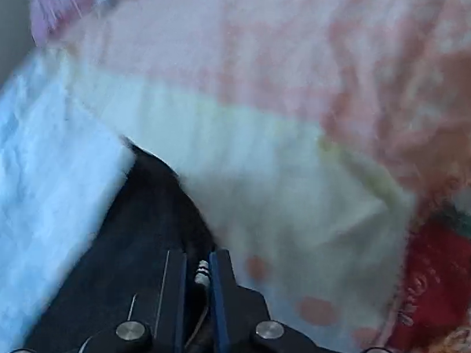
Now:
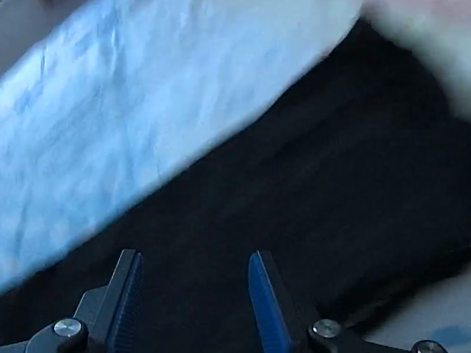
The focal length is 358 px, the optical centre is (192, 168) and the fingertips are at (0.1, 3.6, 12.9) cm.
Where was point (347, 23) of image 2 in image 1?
[162, 114]
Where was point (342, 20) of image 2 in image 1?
[159, 111]
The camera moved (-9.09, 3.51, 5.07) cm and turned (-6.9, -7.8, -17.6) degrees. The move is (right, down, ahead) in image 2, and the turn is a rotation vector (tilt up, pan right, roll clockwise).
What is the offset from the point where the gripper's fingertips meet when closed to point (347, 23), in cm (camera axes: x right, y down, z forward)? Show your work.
In image 1: (162, 114)
Lens distortion: too large to triangulate
Depth ≈ 24.7 cm
Right of the camera ≈ 12.3 cm
Down from the camera ≈ -11.5 cm
From the fingertips = (right, down, depth) − fingertips = (12.3, -11.5, 24.7) − (0.1, 3.6, 12.9) = (12.2, -15.1, 11.8) cm
Would the fingertips close on that exact spot? no
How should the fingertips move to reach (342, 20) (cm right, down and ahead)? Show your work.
In image 1: (159, 111)
Lens distortion: too large to triangulate
Depth ≈ 25.4 cm
Right of the camera ≈ 12.1 cm
Down from the camera ≈ -12.0 cm
From the fingertips = (right, down, depth) − fingertips = (12.1, -12.0, 25.4) − (0.1, 3.6, 12.9) = (12.0, -15.6, 12.5) cm
Would the fingertips close on that exact spot? no
